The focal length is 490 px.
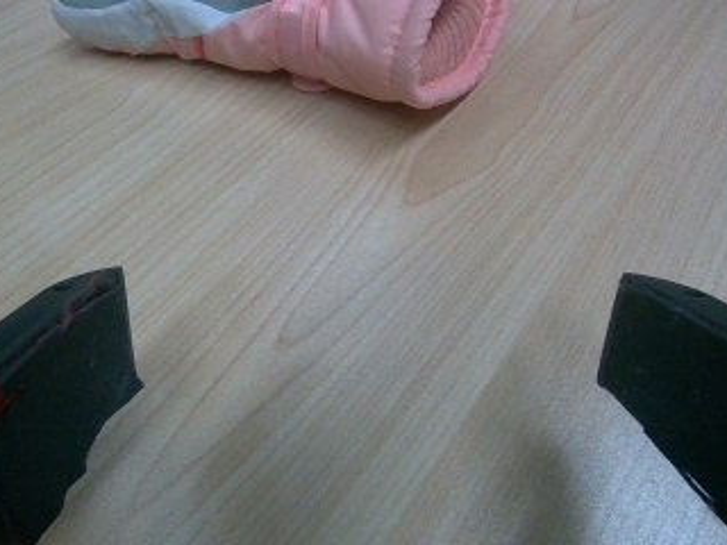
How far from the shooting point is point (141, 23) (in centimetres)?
19.9

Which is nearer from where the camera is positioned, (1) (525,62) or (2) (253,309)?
(2) (253,309)

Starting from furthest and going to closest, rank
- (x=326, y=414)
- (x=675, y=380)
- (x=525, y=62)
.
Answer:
1. (x=525, y=62)
2. (x=326, y=414)
3. (x=675, y=380)

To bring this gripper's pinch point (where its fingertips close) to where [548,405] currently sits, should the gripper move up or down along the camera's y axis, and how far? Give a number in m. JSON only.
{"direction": "down", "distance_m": 0.023}

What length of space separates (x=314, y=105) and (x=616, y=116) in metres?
0.106

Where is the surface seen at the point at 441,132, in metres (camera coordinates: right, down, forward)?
(0.027, -0.048, 0.174)

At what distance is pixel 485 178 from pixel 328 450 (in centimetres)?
9.7

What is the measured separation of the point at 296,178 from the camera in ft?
0.534

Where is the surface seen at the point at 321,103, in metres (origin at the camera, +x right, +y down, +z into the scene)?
(-0.016, -0.065, 0.187)

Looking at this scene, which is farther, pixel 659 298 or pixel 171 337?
pixel 171 337

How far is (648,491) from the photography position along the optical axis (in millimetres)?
104

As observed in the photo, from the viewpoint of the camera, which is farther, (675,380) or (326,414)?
(326,414)

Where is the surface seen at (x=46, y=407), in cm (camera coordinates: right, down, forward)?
(-4.4, 1.9, 6.4)

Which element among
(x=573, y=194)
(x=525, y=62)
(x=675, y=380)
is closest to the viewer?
(x=675, y=380)

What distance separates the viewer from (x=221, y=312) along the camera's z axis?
133 millimetres

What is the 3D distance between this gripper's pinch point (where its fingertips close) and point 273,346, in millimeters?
28

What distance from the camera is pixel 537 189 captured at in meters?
0.156

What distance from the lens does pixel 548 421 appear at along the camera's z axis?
0.371 ft

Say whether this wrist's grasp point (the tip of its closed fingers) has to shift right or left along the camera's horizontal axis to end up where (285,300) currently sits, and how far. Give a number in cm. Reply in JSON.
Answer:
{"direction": "left", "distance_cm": 2.1}

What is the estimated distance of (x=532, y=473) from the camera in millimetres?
107

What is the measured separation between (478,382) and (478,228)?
49 millimetres

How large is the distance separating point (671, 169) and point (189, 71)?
7.22 inches

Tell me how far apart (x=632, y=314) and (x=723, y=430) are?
0.84 inches

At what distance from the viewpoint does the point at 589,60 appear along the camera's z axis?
19.6 cm

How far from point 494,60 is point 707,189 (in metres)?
0.090

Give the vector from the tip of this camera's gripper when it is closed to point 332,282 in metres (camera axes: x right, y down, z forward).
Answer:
(-0.008, -0.005, 0.023)

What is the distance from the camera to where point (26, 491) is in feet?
0.199
